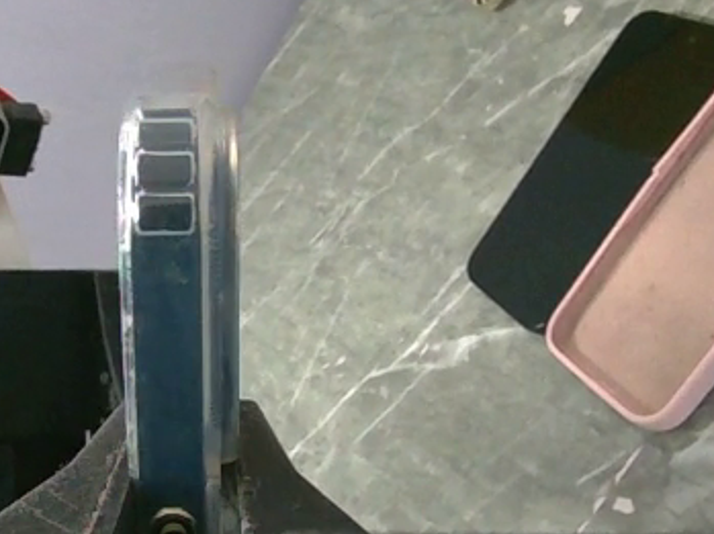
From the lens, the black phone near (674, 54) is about 38.0 cm away.
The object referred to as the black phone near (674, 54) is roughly 14.6 cm long.
